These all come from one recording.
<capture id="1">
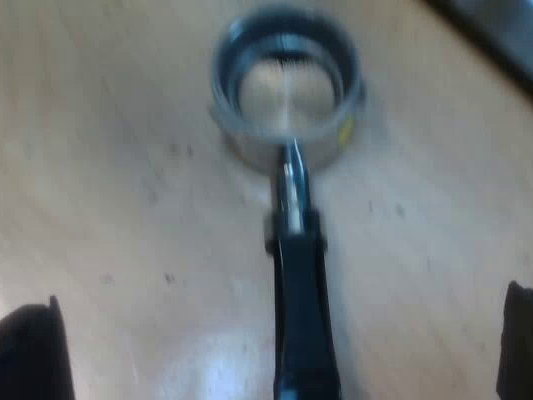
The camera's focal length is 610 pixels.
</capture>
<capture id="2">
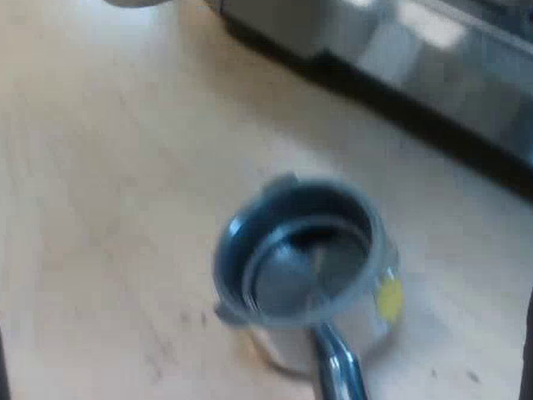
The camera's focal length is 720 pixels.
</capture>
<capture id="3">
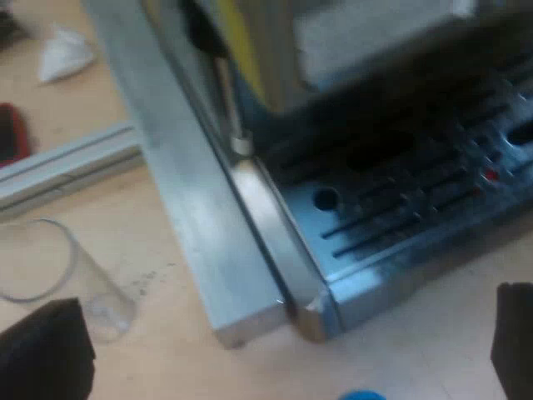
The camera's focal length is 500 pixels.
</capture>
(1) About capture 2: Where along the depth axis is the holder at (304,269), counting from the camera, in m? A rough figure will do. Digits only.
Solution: 0.27
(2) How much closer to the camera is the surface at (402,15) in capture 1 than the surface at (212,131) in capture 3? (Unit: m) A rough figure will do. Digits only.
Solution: 0.11
